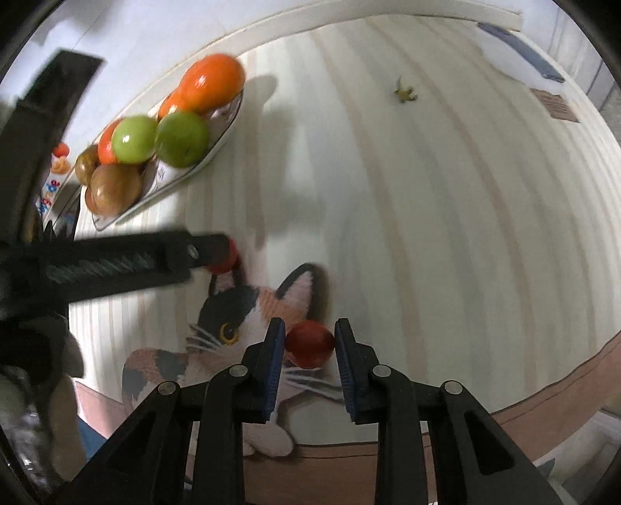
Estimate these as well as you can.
A point one quarter of the way from the green apple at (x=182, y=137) toward the red fruit at (x=309, y=342) lies on which side of the green apple, right or left?
Right

If I nudge the green apple away from the red fruit at (x=309, y=342), which way does it travel in the photo, right or left?
Left

A laser rangefinder at the camera fires one pulse that strikes both the red fruit at (x=309, y=342) and the brown fruit at (x=115, y=185). Does the reflection off the red fruit at (x=309, y=342) come back later?
No

If the red fruit at (x=309, y=342) and the brown fruit at (x=115, y=185) were towed in a line straight toward the camera, would the brown fruit at (x=115, y=185) be in front?
No

